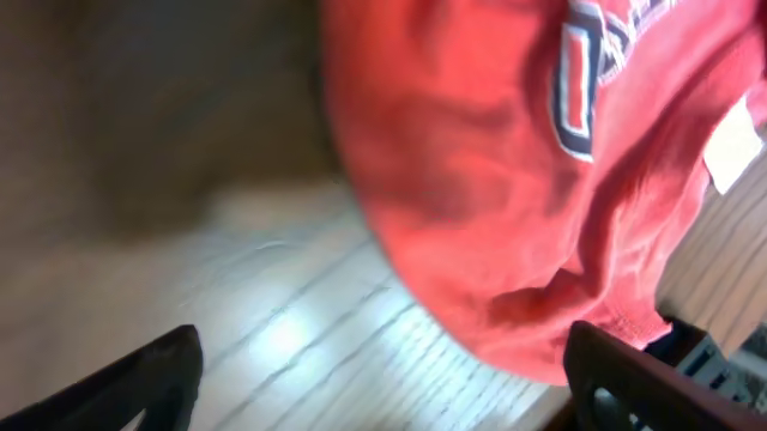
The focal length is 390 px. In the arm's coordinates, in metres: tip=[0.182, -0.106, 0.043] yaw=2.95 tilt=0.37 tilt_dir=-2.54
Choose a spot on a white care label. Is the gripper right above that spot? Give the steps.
White care label: pixel (734, 147)
Going straight down, the gripper lands at: (341, 281)
Offset right in the image ≈ 0.189 m
Offset up in the image ≈ 0.052 m
Image right, in the arm's axes = (cos(yaw), sin(yaw)) = (cos(2.95), sin(2.95)) = (-0.982, 0.190)
Image up, in the arm's axes = (-sin(yaw), cos(yaw)) = (-0.190, -0.982)
Move = offset right · image right + offset up · image up = 0.189 · (-0.982, 0.190) + 0.052 · (-0.190, -0.982) = (-0.195, -0.015) m
New position = tip + move = (0.182, -0.106) + (-0.195, -0.015) = (-0.013, -0.121) m
Length of the move = √((-0.195)² + (-0.015)²) = 0.196 m
Lined up (within 0.02 m)? 0.196 ≥ 0.02, so no
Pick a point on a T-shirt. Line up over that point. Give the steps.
T-shirt: pixel (529, 111)
Going straight down, the gripper lands at: (341, 281)
Offset right in the image ≈ 0.073 m
Offset up in the image ≈ 0.065 m
Image right, in the arm's axes = (cos(yaw), sin(yaw)) = (cos(2.95), sin(2.95)) = (-0.982, 0.190)
Image up, in the arm's axes = (-sin(yaw), cos(yaw)) = (-0.190, -0.982)
Move = offset right · image right + offset up · image up = 0.073 · (-0.982, 0.190) + 0.065 · (-0.190, -0.982) = (-0.084, -0.050) m
New position = tip + move = (0.182, -0.106) + (-0.084, -0.050) = (0.098, -0.156) m
Length of the move = √((-0.084)² + (-0.050)²) = 0.098 m
Lined up before the move (within 0.02 m)? 0.098 ≥ 0.02, so no
